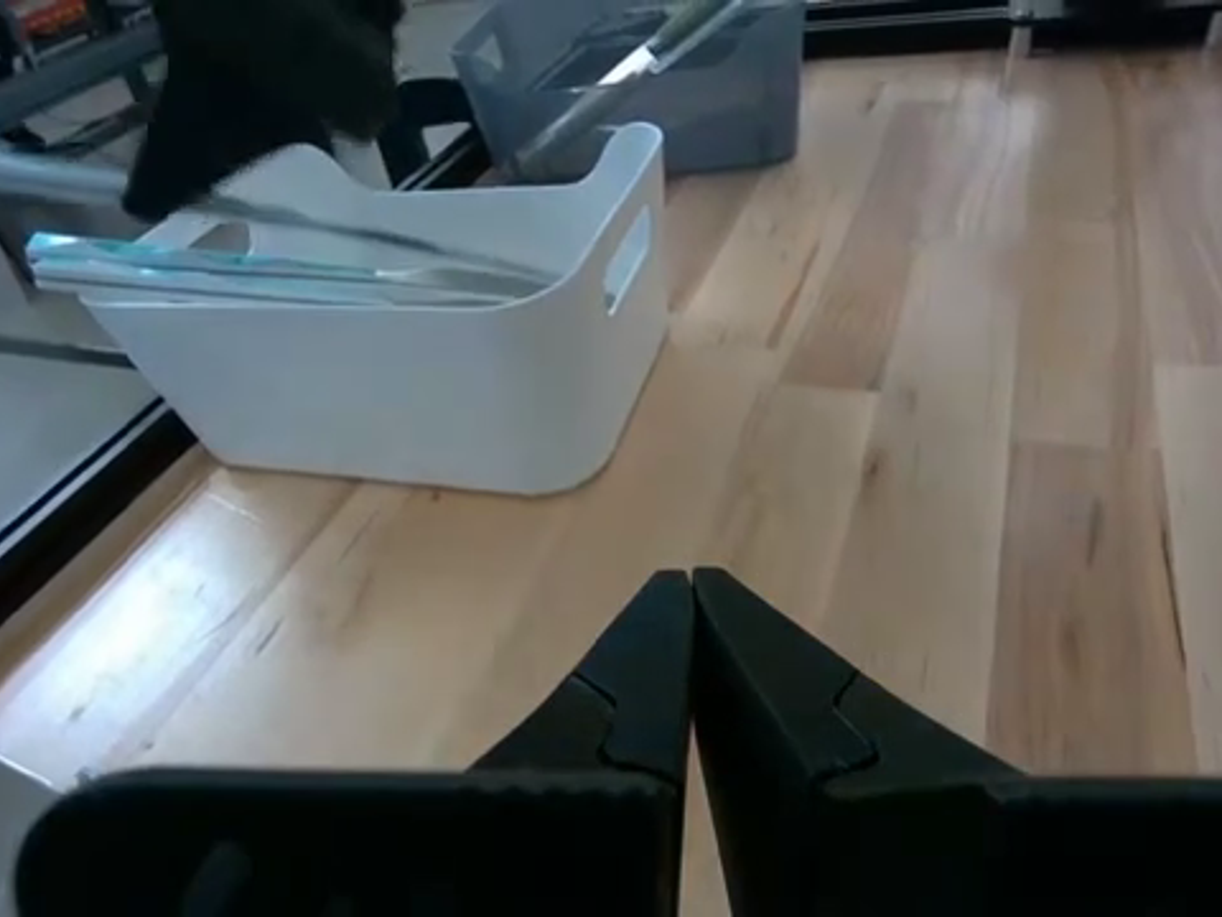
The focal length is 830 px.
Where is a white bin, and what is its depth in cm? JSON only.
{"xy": [454, 396], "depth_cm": 26.2}
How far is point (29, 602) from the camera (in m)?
0.30
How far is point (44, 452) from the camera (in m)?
2.03
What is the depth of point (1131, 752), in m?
0.19
